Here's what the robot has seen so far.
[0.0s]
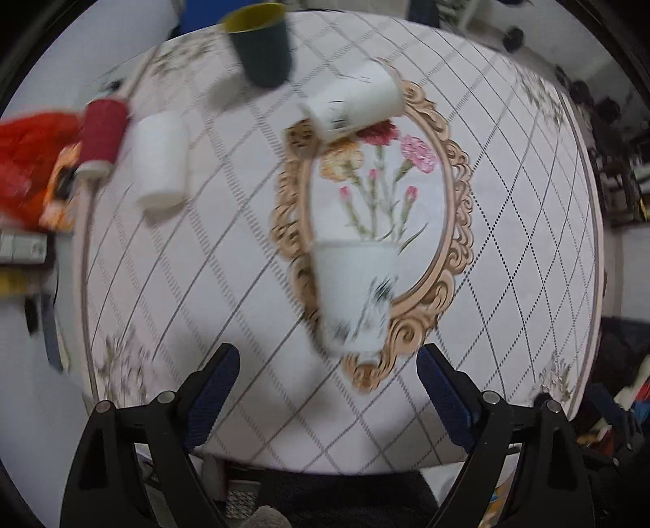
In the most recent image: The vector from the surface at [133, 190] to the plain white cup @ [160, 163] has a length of 5.8 centimetres.
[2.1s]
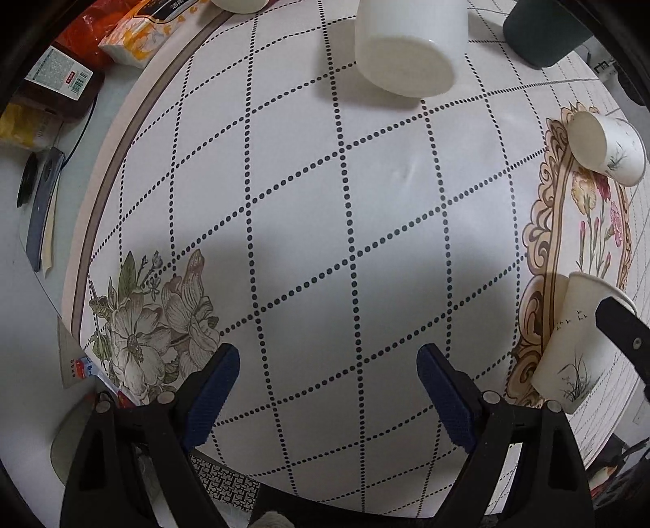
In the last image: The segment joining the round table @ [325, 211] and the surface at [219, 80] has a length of 23.1 centimetres.
